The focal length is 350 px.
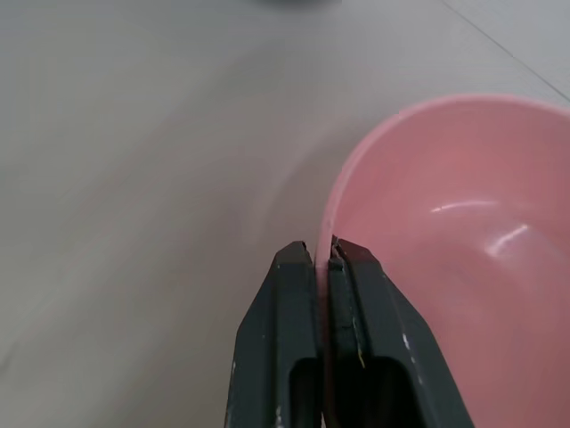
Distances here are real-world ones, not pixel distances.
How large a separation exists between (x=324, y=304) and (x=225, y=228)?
67mm

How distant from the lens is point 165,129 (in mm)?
145

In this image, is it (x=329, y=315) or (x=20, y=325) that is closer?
(x=329, y=315)

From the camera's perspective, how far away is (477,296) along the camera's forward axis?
0.426 ft

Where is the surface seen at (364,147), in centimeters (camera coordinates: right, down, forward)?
(2.1, -1.6, 8.8)

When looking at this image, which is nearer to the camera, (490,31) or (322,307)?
(322,307)

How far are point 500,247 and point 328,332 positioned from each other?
0.326 feet

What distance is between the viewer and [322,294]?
0.077 metres

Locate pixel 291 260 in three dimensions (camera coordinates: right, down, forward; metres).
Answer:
(0.002, 0.010, 0.075)

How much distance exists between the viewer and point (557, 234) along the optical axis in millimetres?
131

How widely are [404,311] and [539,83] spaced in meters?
0.259

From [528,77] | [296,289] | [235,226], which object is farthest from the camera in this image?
[528,77]

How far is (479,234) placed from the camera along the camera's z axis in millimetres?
133

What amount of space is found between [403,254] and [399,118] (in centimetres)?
5.6

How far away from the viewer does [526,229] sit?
5.28 inches

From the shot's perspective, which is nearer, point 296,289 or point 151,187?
point 296,289

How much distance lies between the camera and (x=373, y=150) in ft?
0.304

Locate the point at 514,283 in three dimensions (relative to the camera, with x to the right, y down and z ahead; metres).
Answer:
(0.089, 0.027, 0.132)

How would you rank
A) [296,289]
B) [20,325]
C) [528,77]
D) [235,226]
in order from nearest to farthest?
1. [296,289]
2. [20,325]
3. [235,226]
4. [528,77]

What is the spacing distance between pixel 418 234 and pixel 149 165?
10.6cm

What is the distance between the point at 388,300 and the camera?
66mm

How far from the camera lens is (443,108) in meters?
0.099

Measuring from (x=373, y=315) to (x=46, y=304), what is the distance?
101mm
